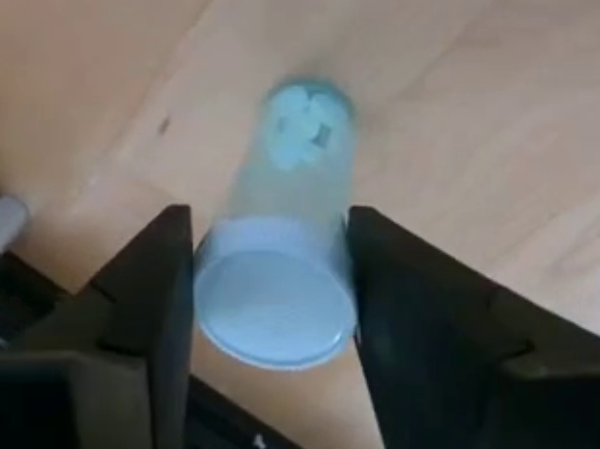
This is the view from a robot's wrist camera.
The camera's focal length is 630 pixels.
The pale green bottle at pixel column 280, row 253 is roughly 2.2 cm across.
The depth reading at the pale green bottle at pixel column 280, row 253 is 9.2 cm.
